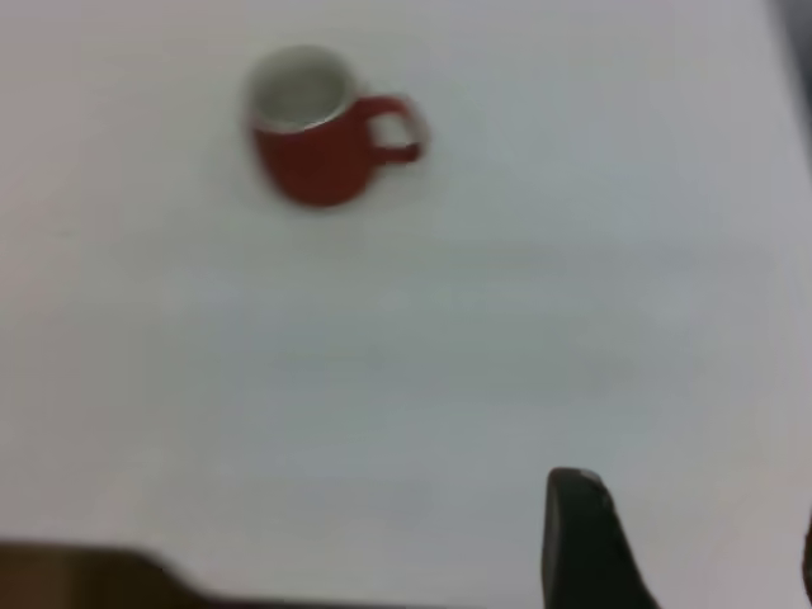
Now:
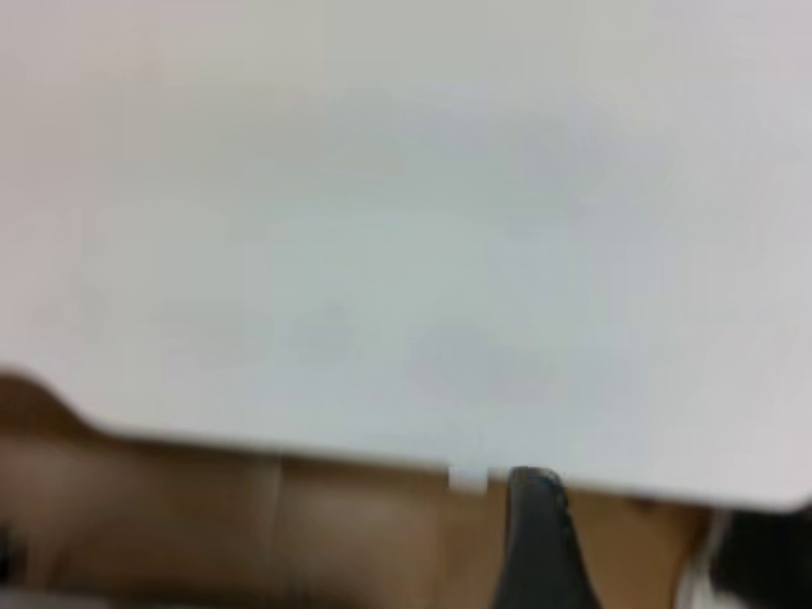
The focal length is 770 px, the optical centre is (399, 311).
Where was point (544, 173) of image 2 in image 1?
[586, 333]
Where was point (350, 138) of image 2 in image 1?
[409, 318]
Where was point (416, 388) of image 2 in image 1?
[488, 543]
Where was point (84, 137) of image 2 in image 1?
[181, 337]
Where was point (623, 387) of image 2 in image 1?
[692, 529]
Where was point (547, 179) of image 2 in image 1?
[589, 339]
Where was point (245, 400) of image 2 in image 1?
[326, 564]
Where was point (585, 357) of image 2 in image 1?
[649, 501]
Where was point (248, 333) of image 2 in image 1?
[326, 499]
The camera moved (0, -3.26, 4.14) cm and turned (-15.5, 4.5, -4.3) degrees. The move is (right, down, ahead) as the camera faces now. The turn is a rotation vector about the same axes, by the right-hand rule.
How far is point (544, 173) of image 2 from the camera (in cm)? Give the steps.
Match in image 1: (586, 333)
Lens distortion: small
With the camera's turn undone = (586, 333) rotated by (15.5, -4.5, 4.3) degrees = (533, 135)
Parallax in y = 135 - 173 = -38 px
Pixels from centre = 135 - 311 = -176 px
Depth = (focal length × move down - pixels from centre × move ahead) / parallax = (770 × (-3.26) - (-176) × 4.14) / (-38) = (-2510.2 - (-728.64)) / (-38) = -1781.56 / (-38) = 46.9 cm
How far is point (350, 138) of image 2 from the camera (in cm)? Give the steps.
Match in image 1: (409, 318)
Lens distortion: small
With the camera's turn undone = (409, 318) rotated by (15.5, -4.5, 4.3) degrees = (355, 103)
Parallax in y = 103 - 138 = -35 px
Pixels from centre = 103 - 311 = -208 px
Depth = (focal length × move down - pixels from centre × move ahead) / parallax = (770 × (-3.26) - (-208) × 4.14) / (-35) = (-2510.2 - (-861.12)) / (-35) = -1649.08 / (-35) = 47.1 cm
